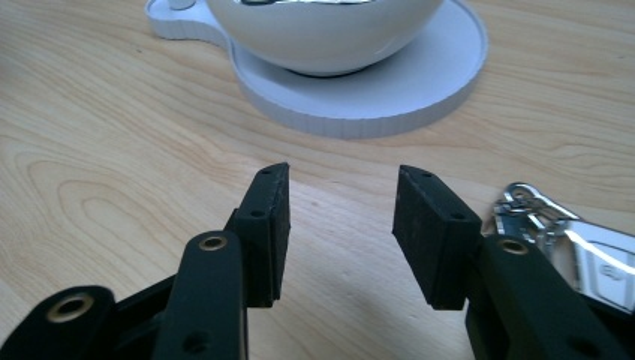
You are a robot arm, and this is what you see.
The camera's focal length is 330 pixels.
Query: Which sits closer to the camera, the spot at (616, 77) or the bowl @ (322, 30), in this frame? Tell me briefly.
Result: the bowl @ (322, 30)
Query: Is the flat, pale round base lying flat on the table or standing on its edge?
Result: Lying flat
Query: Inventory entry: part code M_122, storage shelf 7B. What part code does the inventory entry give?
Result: M_122
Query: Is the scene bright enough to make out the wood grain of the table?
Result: Yes, bright enough
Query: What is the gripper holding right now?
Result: The gripper isn't holding anything.
